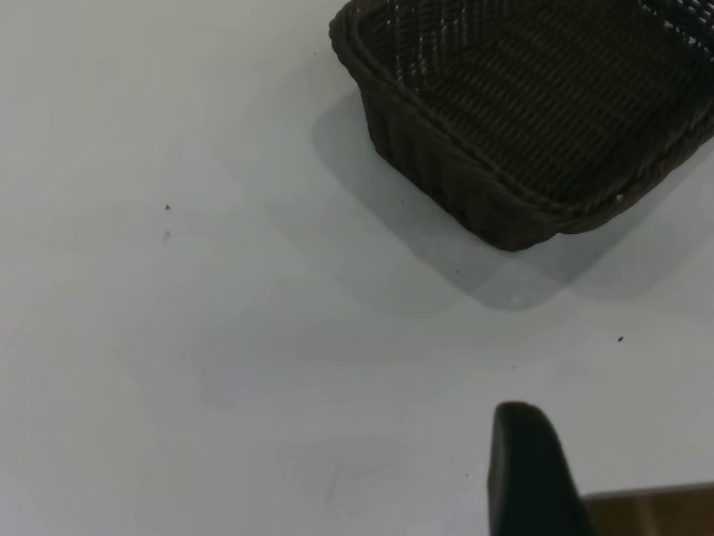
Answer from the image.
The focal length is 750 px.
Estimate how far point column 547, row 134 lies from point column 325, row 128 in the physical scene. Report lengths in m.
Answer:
0.155 metres.
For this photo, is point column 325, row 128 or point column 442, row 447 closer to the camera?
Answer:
Point column 442, row 447.
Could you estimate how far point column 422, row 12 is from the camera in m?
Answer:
0.506 metres.
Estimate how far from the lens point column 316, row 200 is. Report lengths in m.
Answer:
0.506 metres.
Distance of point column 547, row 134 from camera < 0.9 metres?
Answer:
Yes.
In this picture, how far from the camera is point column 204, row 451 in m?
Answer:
0.425 metres.
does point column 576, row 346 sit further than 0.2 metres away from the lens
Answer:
Yes.
